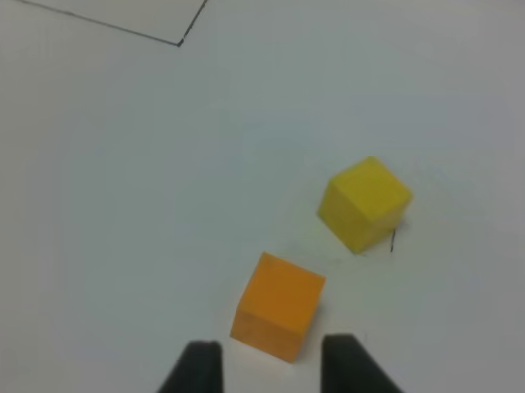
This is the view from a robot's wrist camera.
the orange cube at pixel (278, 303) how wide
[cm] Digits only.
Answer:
4
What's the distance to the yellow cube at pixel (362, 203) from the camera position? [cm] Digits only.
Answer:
41
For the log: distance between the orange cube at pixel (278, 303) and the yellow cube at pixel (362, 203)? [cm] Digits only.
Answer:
9
